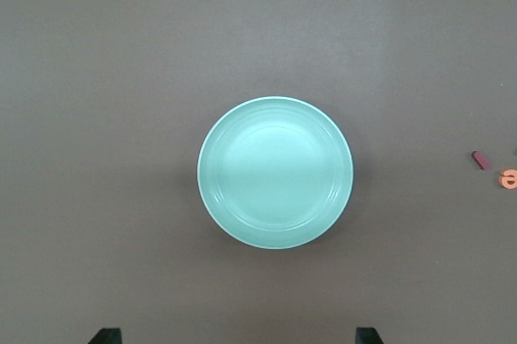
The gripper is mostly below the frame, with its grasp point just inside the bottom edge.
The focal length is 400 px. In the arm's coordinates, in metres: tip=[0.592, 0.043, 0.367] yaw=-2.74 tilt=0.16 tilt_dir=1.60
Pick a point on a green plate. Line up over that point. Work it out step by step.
Green plate: pixel (274, 161)
Where the gripper would land: (273, 167)
Error right in the image: about 0.002 m
Error up in the image: about 0.008 m
Image right, in the arm's axes = (cos(yaw), sin(yaw)) = (cos(-2.74), sin(-2.74)) = (-0.920, -0.391)
Image up, in the arm's axes = (-sin(yaw), cos(yaw)) = (0.391, -0.920)
Move = error right * image right + error up * image up = 0.002 * (-0.920, -0.391) + 0.008 * (0.391, -0.920) = (0.001, -0.008) m
Goal = tip + move = (0.592, 0.043) + (0.001, -0.008) = (0.593, 0.035) m
Length of the move = sqrt(0.001^2 + (-0.008)^2) = 0.008 m
Lined up to begin with (within 0.02 m)? 0.008 < 0.02, so yes
